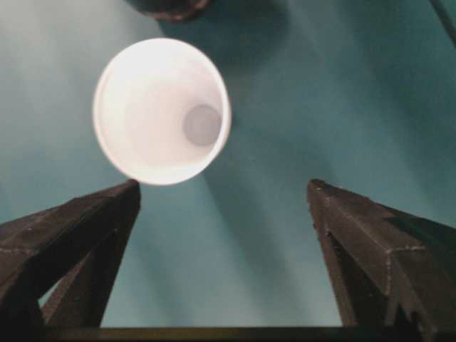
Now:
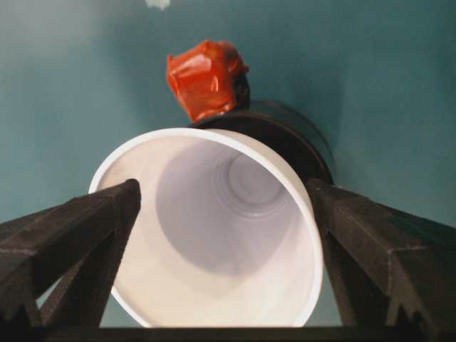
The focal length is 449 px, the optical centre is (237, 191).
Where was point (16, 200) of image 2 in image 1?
[29, 62]
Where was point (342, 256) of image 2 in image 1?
on the gripper
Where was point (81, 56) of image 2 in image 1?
out of view
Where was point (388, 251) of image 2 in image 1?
on the gripper
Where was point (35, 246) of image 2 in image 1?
on the gripper
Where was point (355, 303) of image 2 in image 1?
on the gripper
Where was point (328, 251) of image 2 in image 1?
on the gripper
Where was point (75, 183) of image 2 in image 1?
[68, 37]
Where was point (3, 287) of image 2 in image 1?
on the gripper
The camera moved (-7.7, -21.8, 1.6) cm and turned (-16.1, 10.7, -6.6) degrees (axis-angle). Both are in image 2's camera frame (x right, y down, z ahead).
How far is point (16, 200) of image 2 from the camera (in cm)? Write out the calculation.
Match in image 1: (29, 62)
Lens distortion: small
Without the rotation = (29, 62) rotated by (16.1, -10.7, 6.6) degrees = (-98, -156)
Parallax in y = -156 - 200 = -356 px
Pixels from centre = -156 - 191 = -347 px
Depth = (focal length * move down - pixels from centre * move ahead) / parallax = (449 * (-21.8) - (-347) * 1.6) / (-356) = (-9788.2 - (-555.2)) / (-356) = -9233 / (-356) = 25.9 cm
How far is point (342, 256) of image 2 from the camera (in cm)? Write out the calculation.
Match in image 1: it moves with the camera, so can't triangulate
Depth ~ 10.8 cm
